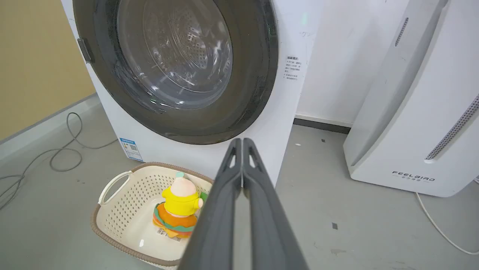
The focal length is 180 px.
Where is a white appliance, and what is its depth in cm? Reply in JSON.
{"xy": [411, 146], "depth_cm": 56.6}
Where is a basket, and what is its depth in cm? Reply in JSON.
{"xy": [122, 224], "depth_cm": 53.0}
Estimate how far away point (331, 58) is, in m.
0.788
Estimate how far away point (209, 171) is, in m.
0.654
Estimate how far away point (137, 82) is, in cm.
50.8
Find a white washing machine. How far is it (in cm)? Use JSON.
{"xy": [197, 62], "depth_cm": 46.8}
